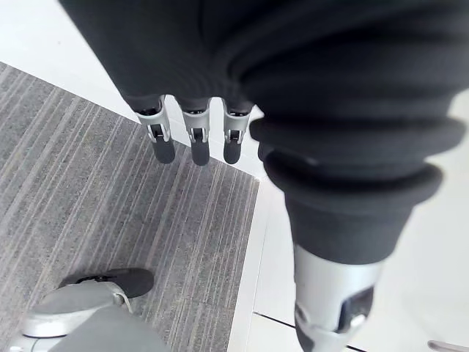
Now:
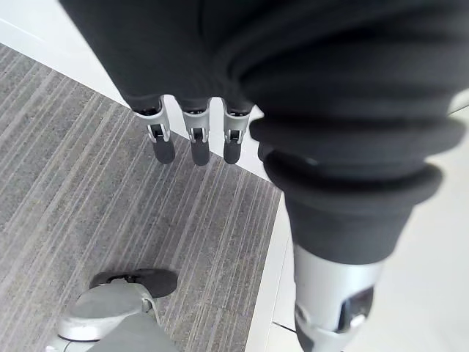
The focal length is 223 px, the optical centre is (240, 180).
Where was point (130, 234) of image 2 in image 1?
[100, 233]
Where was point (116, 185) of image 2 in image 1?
[82, 184]
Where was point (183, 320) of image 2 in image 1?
[162, 317]
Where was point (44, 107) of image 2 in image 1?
[1, 105]
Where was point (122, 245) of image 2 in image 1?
[91, 245]
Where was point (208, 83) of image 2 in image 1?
on the gripper
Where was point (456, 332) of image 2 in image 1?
[423, 304]
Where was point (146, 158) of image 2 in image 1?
[114, 153]
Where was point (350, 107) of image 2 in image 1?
on the gripper
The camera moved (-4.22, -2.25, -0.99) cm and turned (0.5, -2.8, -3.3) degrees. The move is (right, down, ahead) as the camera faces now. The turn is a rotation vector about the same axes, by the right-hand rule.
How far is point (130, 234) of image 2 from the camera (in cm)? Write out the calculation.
Match in image 1: (100, 233)
Lens distortion: small
With the camera's turn undone = (100, 233) rotated by (-0.5, 2.8, 3.3) degrees = (112, 226)
Shift in x = 112 − 130 = -18 px
Pixels from centre = 112 − 240 = -128 px
Depth = (focal length × move right − pixels from centre × move ahead) ÷ shift = (223 × (-4.22) − (-128) × (-0.99)) ÷ (-18) = (-941.06 − 126.72) ÷ (-18) = -1067.78 ÷ (-18) = 59.3 cm
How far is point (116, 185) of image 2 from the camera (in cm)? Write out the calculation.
Match in image 1: (82, 184)
Lens distortion: small
With the camera's turn undone = (82, 184) rotated by (-0.5, 2.8, 3.3) degrees = (98, 177)
Shift in x = 98 − 116 = -18 px
Pixels from centre = 98 − 240 = -142 px
Depth = (focal length × move right − pixels from centre × move ahead) ÷ shift = (223 × (-4.22) − (-142) × (-0.99)) ÷ (-18) = (-941.06 − 140.58) ÷ (-18) = -1081.64 ÷ (-18) = 60.1 cm
